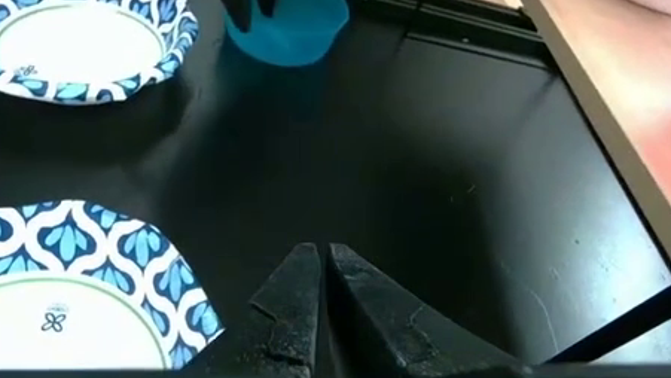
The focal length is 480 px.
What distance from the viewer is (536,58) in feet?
1.998

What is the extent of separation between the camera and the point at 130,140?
33.1 cm

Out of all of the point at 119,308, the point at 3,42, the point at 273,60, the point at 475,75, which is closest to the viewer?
the point at 119,308

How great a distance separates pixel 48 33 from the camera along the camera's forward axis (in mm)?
365

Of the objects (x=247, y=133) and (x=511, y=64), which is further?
(x=511, y=64)

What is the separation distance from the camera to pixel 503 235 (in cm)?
38.4

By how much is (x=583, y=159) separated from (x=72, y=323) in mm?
461

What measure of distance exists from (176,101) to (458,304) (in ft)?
0.836

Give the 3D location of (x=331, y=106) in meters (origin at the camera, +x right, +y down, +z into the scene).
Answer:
(-0.005, -0.072, 0.425)

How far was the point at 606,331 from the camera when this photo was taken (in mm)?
221

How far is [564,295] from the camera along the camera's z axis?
0.364 metres

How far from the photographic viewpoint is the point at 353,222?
0.346 meters

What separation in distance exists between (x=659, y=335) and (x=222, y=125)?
35.2cm

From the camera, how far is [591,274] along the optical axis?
0.387 metres

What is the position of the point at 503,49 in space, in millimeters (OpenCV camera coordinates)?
(198, -165, 599)

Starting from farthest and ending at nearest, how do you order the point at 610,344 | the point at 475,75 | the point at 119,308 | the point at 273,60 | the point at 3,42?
the point at 475,75 → the point at 273,60 → the point at 3,42 → the point at 119,308 → the point at 610,344

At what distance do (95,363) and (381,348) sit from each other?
0.214 meters

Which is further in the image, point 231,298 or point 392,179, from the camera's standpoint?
point 392,179

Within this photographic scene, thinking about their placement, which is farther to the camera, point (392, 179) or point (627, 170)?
point (392, 179)

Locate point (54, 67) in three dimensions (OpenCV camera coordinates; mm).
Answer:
(-213, -92, 346)

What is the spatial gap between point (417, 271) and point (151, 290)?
17.7 centimetres

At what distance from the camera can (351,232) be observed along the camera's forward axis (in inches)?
13.36

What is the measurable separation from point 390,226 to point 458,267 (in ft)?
0.179
